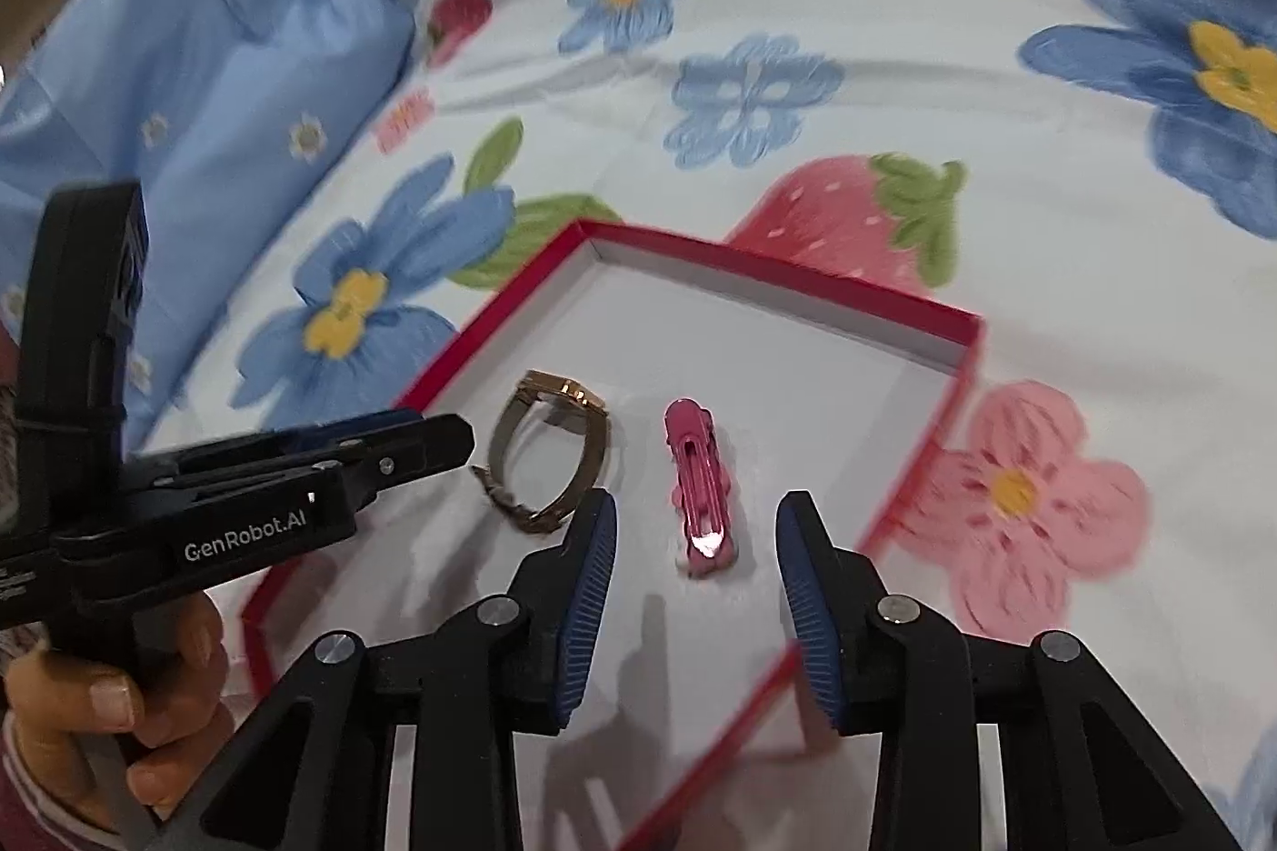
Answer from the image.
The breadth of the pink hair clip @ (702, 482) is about 2.0 cm.
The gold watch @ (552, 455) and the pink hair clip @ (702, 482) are 7.5 cm apart.
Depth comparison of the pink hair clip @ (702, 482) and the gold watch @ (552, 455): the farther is the gold watch.
